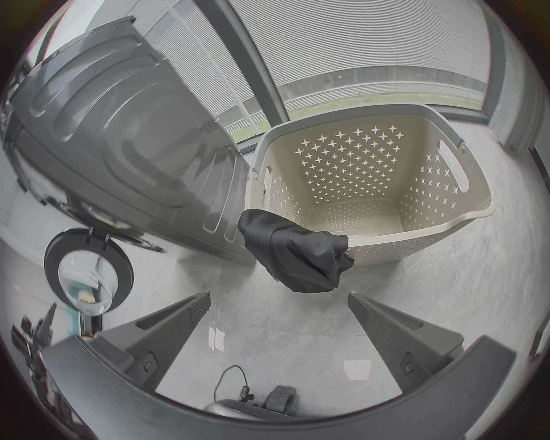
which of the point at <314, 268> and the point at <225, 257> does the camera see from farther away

The point at <225, 257>

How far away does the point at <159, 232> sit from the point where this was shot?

Around 23.9 cm

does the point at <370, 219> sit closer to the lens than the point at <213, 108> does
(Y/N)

Y

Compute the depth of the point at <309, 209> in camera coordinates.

Around 54.3 cm

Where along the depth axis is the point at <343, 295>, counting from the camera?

Around 40.5 cm

